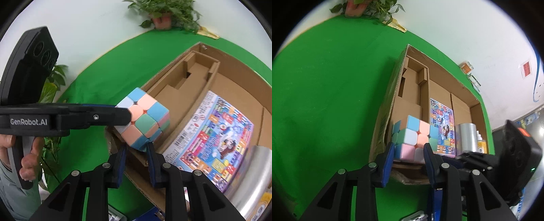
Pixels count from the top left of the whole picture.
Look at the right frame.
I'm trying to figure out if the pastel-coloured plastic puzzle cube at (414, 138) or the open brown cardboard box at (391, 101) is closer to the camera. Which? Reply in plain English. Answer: Of the pastel-coloured plastic puzzle cube at (414, 138) and the open brown cardboard box at (391, 101), the camera is closer to the pastel-coloured plastic puzzle cube.
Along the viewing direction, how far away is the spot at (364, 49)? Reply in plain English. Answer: The distance from the camera to the spot at (364, 49) is 26.7 centimeters.
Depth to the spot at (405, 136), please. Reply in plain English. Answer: The z-distance from the camera to the spot at (405, 136) is 11.9 centimeters.
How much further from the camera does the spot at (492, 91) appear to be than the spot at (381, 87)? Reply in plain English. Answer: The depth of the spot at (492, 91) minus the depth of the spot at (381, 87) comes out to 63.9 centimeters.
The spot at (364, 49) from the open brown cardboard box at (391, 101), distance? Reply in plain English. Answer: The distance from the spot at (364, 49) to the open brown cardboard box at (391, 101) is 25.3 centimeters.
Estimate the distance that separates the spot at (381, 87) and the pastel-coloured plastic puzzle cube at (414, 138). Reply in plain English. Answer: The real-world distance between the spot at (381, 87) and the pastel-coloured plastic puzzle cube at (414, 138) is approximately 17.6 centimeters.
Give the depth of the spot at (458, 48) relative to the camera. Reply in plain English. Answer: The spot at (458, 48) lies at roughly 59.3 centimeters from the camera.
